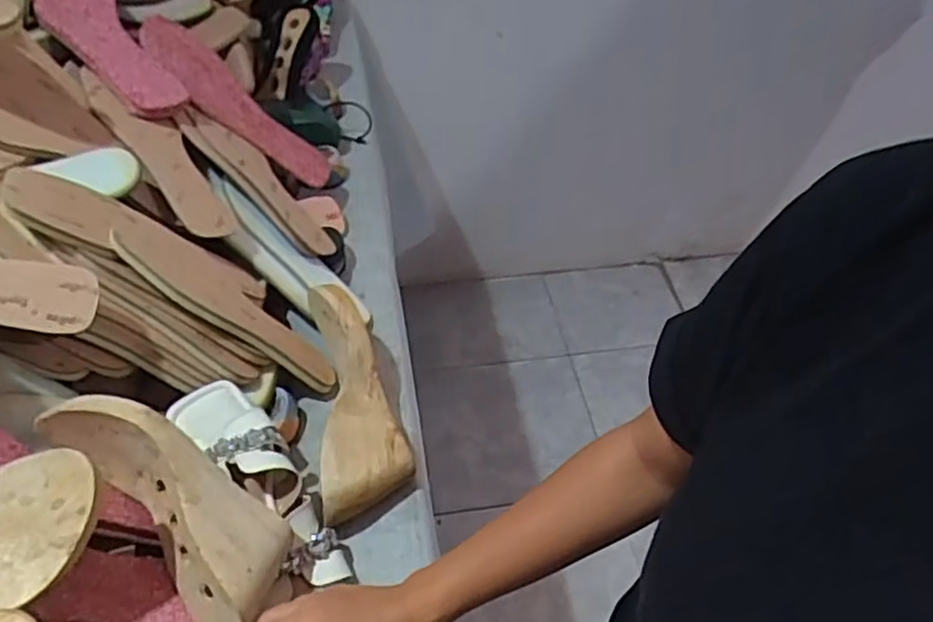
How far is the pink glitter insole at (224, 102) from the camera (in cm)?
79.6
